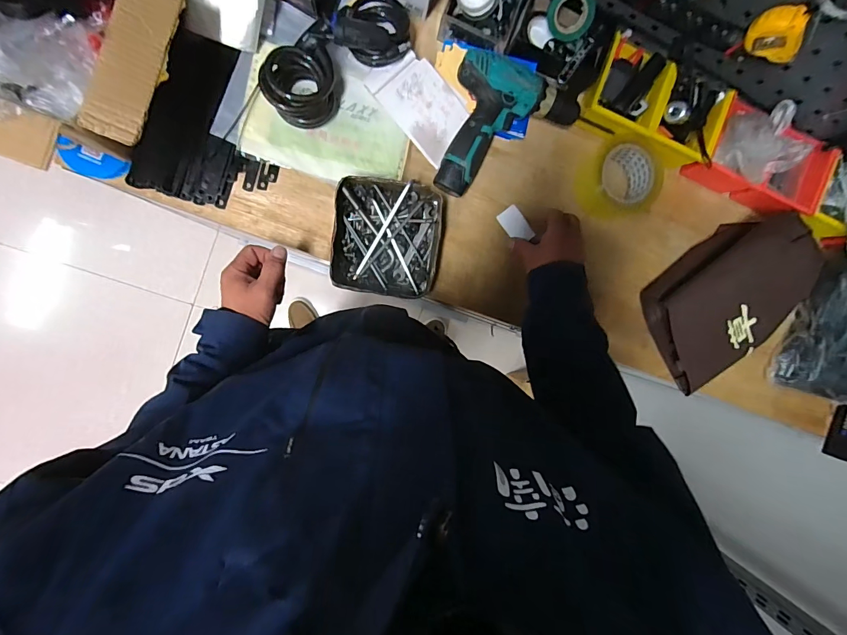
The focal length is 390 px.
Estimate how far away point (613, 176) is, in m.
0.591
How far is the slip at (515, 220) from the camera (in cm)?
63.0
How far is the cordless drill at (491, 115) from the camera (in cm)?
57.1
